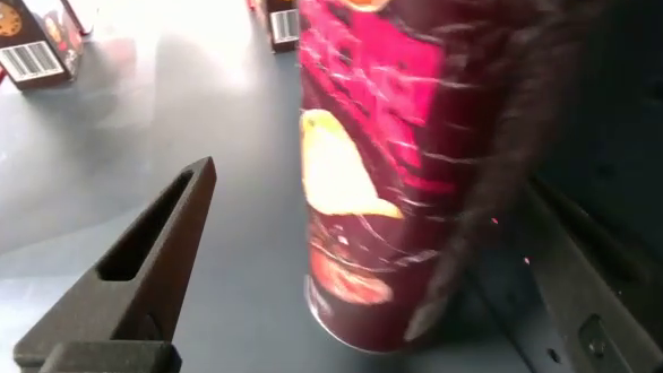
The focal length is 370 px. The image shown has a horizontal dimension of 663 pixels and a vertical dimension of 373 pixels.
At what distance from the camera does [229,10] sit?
43.0 cm

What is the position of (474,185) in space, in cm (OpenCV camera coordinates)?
(3.3, 0.0, 8.6)

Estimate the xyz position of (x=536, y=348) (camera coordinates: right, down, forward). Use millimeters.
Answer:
(81, 64, 146)

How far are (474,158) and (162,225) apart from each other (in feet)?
0.25

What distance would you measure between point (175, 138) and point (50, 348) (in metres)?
0.23

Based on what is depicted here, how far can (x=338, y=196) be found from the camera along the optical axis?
0.356 feet

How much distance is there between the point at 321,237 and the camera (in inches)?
5.00

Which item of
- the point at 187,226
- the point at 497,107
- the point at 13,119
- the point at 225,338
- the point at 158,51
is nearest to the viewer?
the point at 497,107

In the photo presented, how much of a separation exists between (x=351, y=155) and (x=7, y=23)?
1.127 ft

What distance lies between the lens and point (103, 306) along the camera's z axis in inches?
2.76

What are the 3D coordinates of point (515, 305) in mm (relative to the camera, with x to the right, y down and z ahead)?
(76, 49, 153)

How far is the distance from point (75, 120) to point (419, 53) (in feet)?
1.05

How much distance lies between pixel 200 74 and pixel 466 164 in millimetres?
312

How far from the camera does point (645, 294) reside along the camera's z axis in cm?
7.2

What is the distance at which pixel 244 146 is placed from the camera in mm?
268

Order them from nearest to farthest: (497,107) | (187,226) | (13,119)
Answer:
(497,107)
(187,226)
(13,119)

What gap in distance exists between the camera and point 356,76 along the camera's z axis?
0.08 meters

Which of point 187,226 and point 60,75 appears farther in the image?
point 60,75

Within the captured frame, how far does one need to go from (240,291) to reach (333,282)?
3.04 inches

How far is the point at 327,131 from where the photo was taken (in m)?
0.10

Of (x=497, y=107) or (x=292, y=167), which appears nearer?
(x=497, y=107)

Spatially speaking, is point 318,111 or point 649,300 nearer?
point 649,300

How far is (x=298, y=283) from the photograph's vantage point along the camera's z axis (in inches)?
7.68
